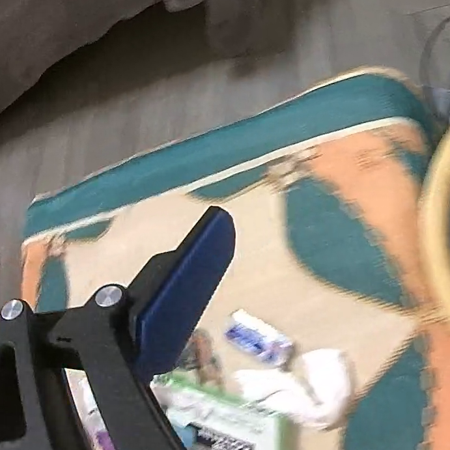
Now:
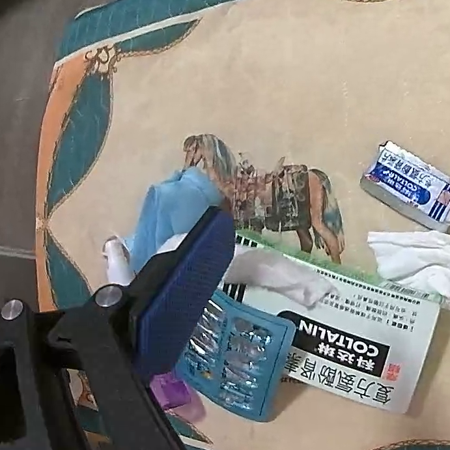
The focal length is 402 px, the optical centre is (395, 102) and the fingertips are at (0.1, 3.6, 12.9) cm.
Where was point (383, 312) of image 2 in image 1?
[245, 423]
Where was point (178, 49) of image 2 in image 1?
[105, 239]
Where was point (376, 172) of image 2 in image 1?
[233, 331]
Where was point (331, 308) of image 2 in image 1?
[215, 420]
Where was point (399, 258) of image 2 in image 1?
[255, 387]
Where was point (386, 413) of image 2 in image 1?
out of view
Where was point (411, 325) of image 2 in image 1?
[263, 431]
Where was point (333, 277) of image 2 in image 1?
[214, 400]
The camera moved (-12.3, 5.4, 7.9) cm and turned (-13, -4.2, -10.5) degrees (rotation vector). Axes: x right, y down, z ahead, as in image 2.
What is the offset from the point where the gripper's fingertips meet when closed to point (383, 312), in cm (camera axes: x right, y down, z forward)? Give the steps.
In image 1: (245, 423)
Lens distortion: too large to triangulate
Estimated depth ≈ 18.2 cm
Right of the camera ≈ -0.6 cm
Down from the camera ≈ 10.6 cm
From the fingertips = (right, down, depth) - fingertips = (-0.6, 10.6, 18.2) - (0.1, 3.6, 12.9) = (-0.7, 7.0, 5.3) cm
Between the fingers? no
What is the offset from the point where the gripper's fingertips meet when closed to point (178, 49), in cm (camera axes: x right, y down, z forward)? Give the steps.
In image 1: (105, 239)
Lens distortion: too large to triangulate
Estimated depth ≈ 28.1 cm
Right of the camera ≈ -17.0 cm
Down from the camera ≈ -4.2 cm
From the fingertips = (right, down, depth) - fingertips = (-17.0, -4.2, 28.1) - (0.1, 3.6, 12.9) = (-17.1, -7.8, 15.2) cm
Between the fingers? no
